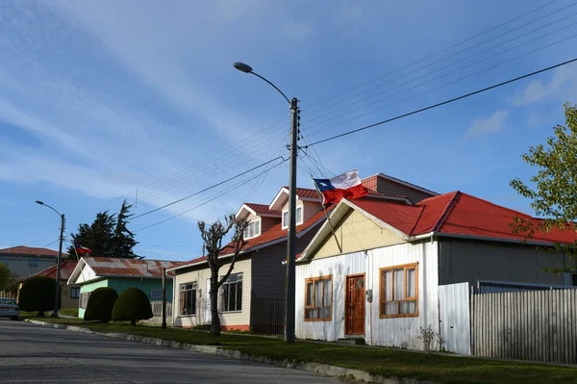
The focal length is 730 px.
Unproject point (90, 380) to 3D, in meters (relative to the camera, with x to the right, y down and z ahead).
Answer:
(-3.02, 2.88, 11.18)

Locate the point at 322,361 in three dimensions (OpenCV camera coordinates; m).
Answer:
(0.72, 3.56, 15.38)

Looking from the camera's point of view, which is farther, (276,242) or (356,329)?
(276,242)

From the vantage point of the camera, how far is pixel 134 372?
12547 millimetres

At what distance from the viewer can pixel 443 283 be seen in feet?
68.4

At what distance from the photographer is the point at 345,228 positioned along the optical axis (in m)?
26.0

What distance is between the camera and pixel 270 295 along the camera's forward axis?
33.2 meters

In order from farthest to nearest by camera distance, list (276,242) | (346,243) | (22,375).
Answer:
(276,242) > (346,243) > (22,375)

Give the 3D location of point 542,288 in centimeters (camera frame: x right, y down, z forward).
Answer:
(718, 272, 2062)

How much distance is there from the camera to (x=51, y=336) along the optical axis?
24625 mm

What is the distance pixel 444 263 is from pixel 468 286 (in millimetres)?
1550

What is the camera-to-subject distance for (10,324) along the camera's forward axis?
35.0 metres

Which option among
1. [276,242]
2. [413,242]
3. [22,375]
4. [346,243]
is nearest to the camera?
[22,375]

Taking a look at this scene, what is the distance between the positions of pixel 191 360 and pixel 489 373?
22.5 feet

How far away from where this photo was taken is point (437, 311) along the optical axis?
2062 centimetres

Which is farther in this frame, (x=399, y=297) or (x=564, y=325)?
(x=399, y=297)

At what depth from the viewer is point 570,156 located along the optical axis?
1612 cm

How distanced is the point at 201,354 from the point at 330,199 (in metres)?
8.63

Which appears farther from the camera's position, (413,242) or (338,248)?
(338,248)

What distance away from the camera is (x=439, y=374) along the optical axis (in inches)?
491

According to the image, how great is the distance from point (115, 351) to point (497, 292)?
397 inches

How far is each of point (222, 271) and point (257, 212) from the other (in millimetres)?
3855

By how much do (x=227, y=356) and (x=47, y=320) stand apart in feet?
91.1
